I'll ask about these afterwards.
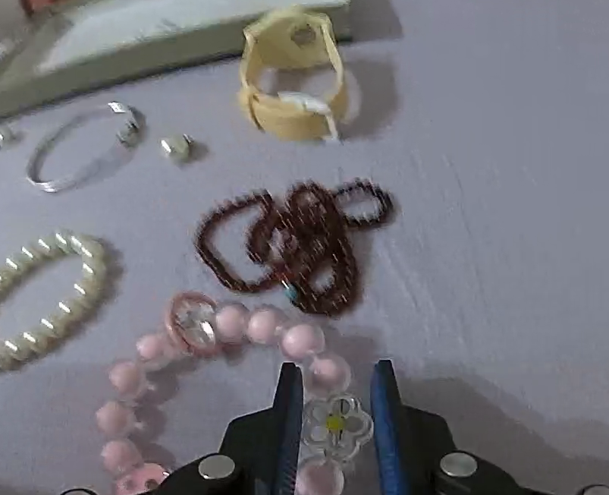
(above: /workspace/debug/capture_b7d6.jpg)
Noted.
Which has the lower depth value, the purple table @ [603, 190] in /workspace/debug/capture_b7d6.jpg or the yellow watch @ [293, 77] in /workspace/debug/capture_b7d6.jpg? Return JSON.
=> {"answer": "purple table"}
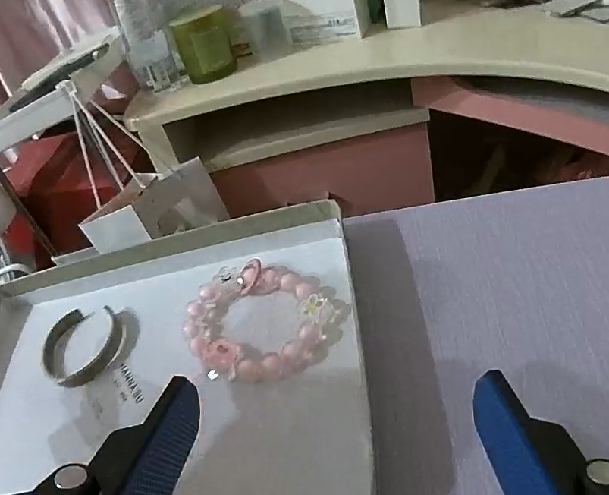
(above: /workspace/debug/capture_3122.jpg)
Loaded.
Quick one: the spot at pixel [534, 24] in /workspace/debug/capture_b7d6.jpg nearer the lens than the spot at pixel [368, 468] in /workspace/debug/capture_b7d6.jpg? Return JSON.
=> {"answer": false}
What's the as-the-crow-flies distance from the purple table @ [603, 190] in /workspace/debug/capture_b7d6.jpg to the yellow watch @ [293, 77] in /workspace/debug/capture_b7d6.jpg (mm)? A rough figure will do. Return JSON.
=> {"answer_mm": 173}
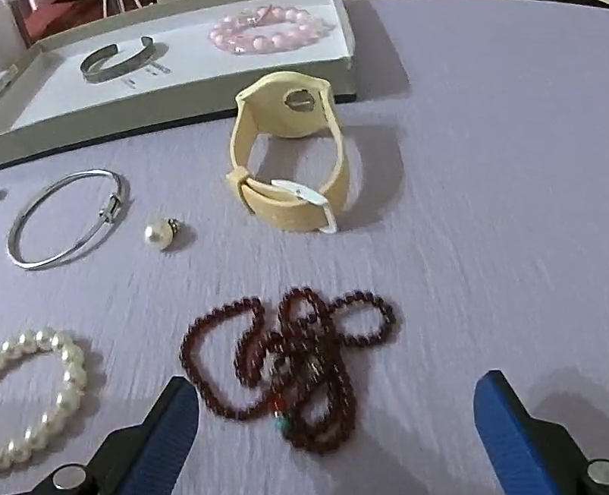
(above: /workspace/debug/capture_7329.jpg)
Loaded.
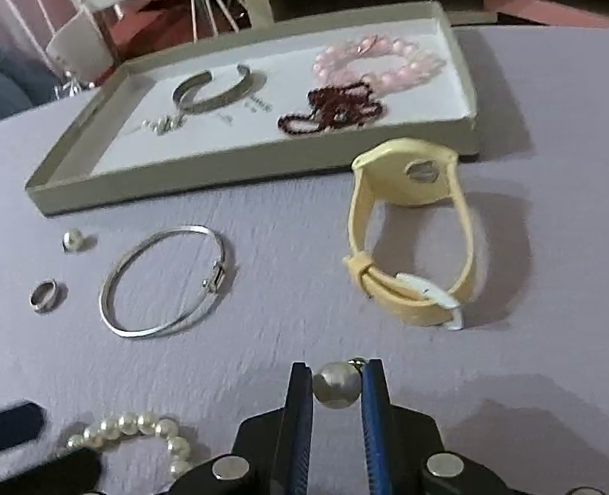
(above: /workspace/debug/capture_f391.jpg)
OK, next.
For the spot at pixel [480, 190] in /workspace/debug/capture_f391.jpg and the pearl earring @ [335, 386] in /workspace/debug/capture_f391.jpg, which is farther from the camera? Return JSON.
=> {"answer": "spot at pixel [480, 190] in /workspace/debug/capture_f391.jpg"}
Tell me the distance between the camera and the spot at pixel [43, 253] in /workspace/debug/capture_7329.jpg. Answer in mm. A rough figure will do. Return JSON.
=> {"answer_mm": 211}
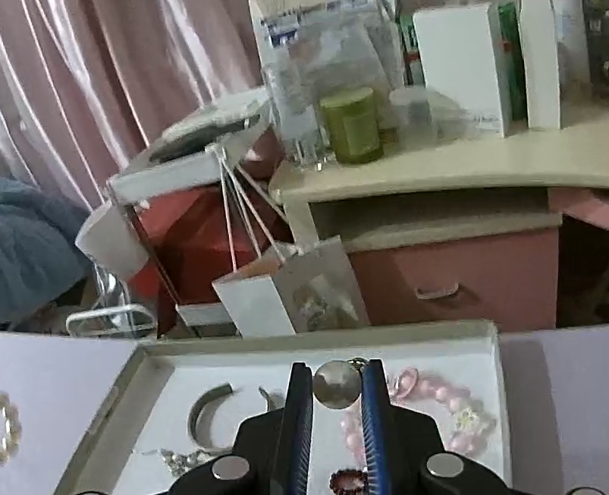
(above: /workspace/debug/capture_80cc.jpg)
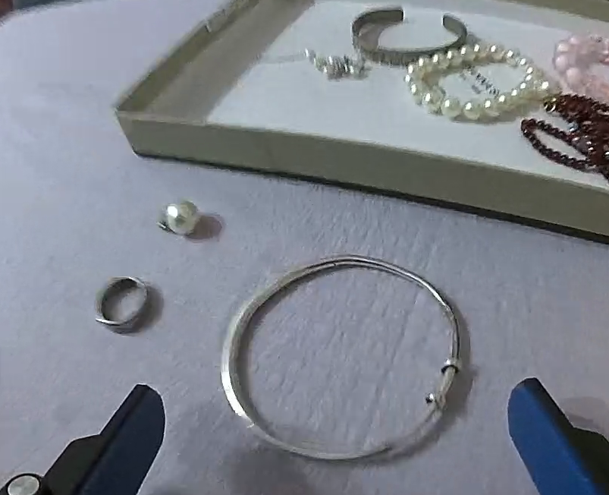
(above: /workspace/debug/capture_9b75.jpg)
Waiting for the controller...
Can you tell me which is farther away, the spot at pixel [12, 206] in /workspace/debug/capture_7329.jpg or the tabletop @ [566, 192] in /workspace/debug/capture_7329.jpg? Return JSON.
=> {"answer": "spot at pixel [12, 206] in /workspace/debug/capture_7329.jpg"}
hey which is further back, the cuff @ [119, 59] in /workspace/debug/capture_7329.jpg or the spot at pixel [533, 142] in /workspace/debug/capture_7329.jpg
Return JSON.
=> {"answer": "cuff @ [119, 59] in /workspace/debug/capture_7329.jpg"}
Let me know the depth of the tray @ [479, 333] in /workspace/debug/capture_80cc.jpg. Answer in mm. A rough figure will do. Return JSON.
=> {"answer_mm": 295}
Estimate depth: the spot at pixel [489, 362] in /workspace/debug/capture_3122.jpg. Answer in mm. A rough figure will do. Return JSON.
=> {"answer_mm": 212}
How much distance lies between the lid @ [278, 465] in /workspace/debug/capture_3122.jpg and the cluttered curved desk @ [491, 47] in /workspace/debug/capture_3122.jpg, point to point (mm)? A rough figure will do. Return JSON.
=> {"answer_mm": 514}
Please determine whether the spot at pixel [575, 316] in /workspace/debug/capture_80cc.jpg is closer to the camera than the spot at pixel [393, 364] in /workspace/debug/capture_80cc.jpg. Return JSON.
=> {"answer": false}
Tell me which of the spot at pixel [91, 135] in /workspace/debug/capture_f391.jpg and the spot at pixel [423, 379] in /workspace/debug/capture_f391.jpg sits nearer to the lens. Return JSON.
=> {"answer": "spot at pixel [423, 379] in /workspace/debug/capture_f391.jpg"}
